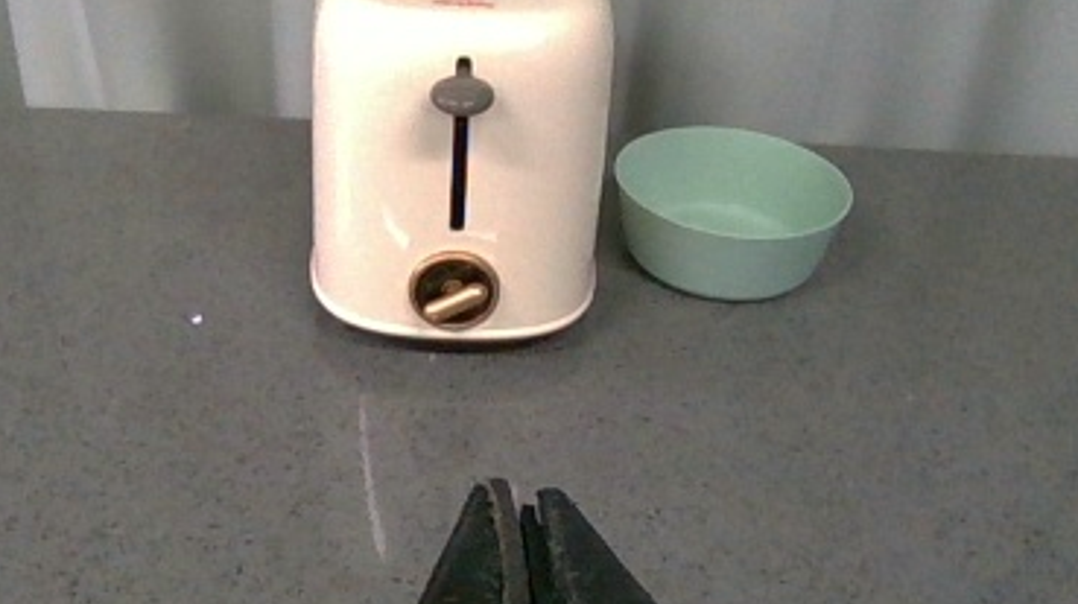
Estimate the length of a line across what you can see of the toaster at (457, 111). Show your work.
Physical size ≈ 12.2 cm
Endpoints: (313, 110), (605, 114)
Apparent size = √((605 - 313)² + (114 - 110)²) = 292 px
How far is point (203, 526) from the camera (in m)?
0.44
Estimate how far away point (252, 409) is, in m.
0.50
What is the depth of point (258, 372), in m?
0.53
